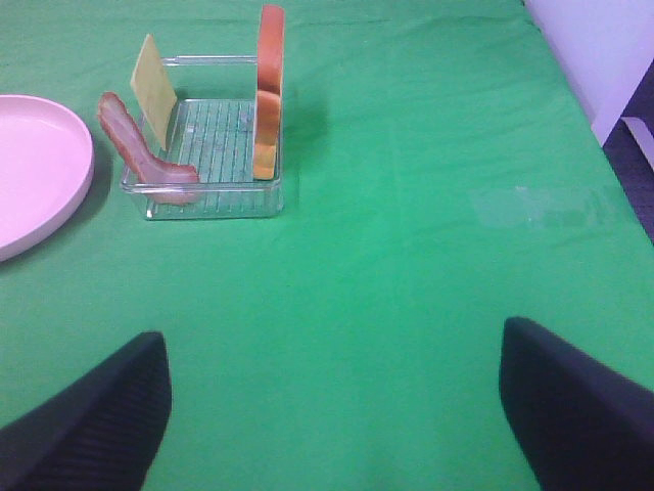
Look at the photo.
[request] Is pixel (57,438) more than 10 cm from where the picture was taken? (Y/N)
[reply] N
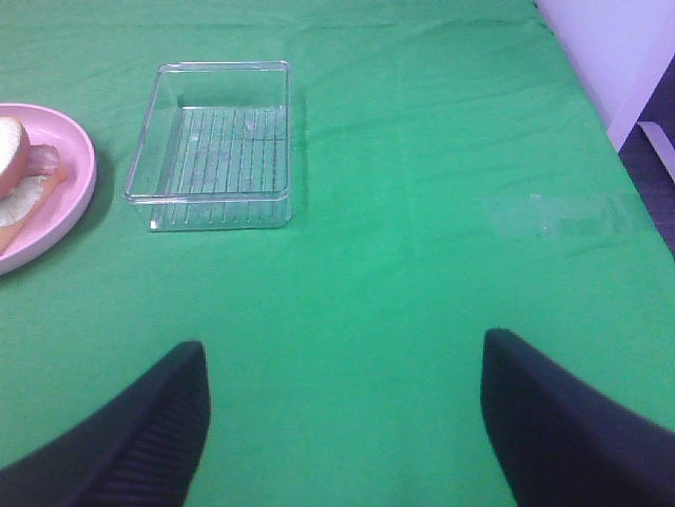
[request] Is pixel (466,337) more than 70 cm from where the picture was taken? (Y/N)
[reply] N
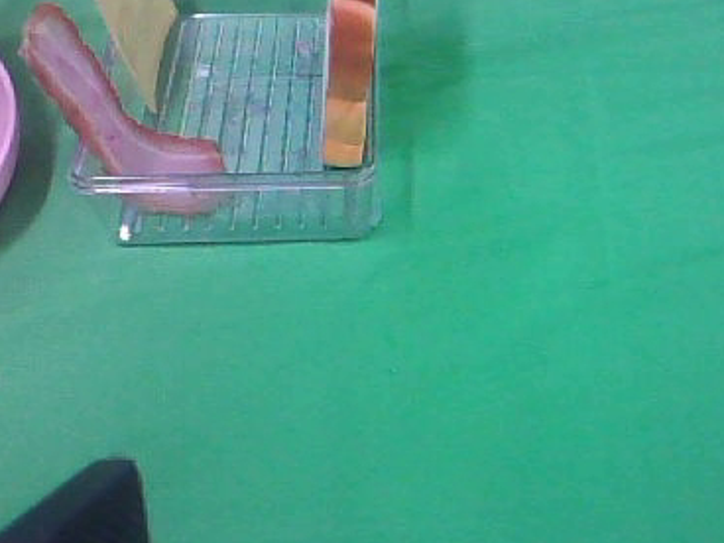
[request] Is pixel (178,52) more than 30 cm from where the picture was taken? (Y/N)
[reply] Y
